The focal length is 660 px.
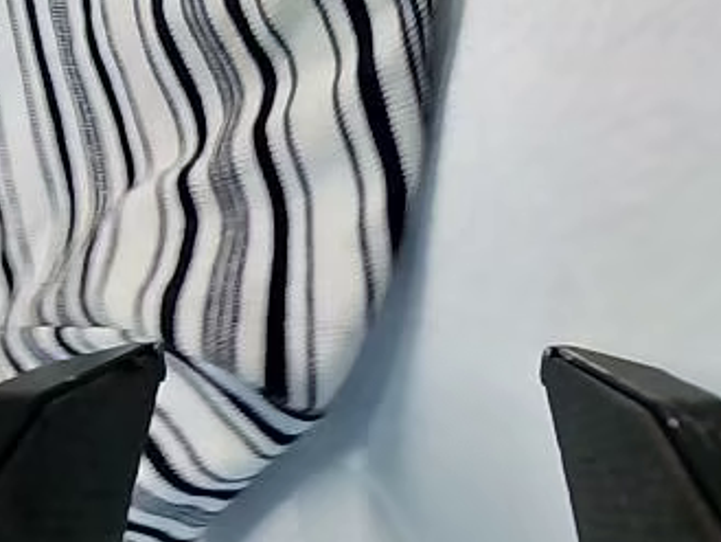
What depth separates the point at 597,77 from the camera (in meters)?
0.108

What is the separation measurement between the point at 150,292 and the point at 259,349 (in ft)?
0.109

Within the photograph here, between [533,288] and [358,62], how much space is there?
52mm

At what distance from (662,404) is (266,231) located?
88 mm

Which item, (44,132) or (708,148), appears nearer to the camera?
(708,148)

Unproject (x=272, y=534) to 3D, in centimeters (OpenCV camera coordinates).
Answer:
(-2.1, 6.3, 15.4)

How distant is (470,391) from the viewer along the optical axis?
0.125m

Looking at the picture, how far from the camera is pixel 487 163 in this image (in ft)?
0.389

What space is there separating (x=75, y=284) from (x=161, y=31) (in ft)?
0.217

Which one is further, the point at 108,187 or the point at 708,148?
the point at 108,187

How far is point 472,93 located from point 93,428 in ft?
0.270

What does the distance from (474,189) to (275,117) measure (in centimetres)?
4.3

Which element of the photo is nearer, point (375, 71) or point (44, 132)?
point (375, 71)

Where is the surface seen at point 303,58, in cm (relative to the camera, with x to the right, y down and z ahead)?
(-1.1, -4.0, 13.2)

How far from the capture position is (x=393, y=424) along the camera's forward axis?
0.134m

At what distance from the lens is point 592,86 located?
109mm

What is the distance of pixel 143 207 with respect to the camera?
0.519 feet

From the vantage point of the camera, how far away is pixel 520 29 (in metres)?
0.114

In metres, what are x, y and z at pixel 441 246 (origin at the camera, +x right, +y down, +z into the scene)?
(0.015, -0.004, 0.124)

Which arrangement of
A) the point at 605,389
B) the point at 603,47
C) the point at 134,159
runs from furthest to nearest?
the point at 134,159 > the point at 603,47 > the point at 605,389

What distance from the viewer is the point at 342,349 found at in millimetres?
131

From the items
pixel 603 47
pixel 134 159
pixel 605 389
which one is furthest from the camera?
pixel 134 159

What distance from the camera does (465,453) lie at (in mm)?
127
